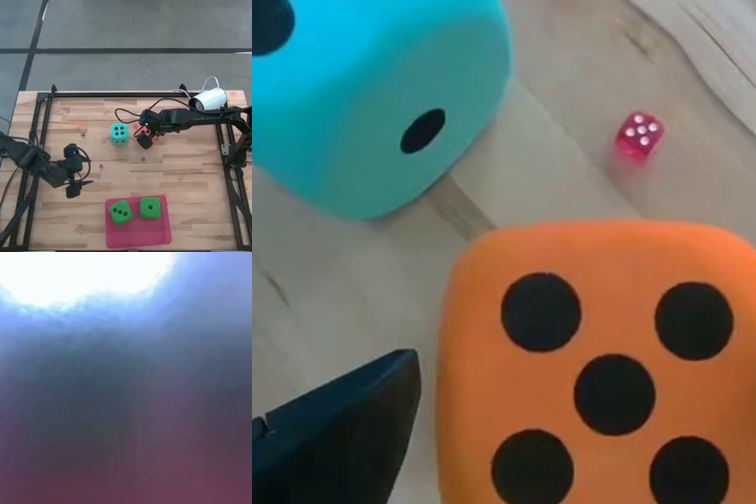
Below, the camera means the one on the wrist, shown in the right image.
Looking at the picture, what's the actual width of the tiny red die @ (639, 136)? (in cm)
1.4 cm
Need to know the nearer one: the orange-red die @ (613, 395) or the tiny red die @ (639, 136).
the orange-red die
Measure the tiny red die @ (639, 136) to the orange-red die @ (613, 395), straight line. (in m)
0.109 m
